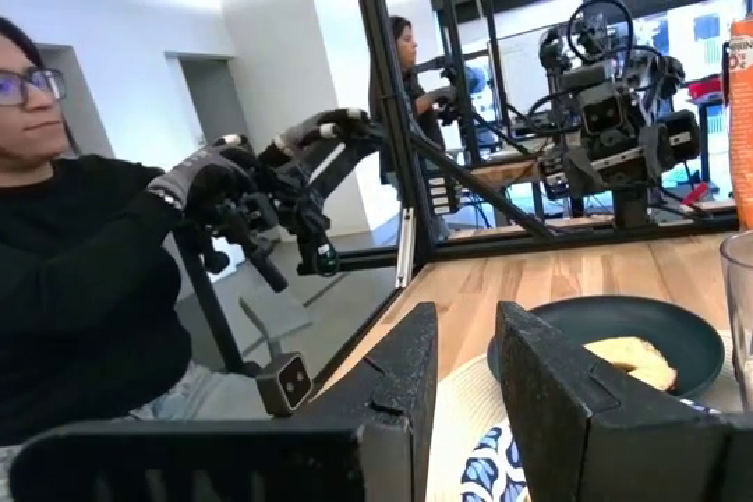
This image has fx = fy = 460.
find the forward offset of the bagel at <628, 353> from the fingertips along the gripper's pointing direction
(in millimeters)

244 mm

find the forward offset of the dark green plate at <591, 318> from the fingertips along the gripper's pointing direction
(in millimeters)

322 mm

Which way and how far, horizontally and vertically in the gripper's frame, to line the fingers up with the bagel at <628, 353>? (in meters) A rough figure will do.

0.15 m right, 0.17 m down

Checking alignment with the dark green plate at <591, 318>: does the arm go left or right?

Right

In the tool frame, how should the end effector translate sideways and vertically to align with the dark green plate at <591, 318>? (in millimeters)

147 mm right, 174 mm down

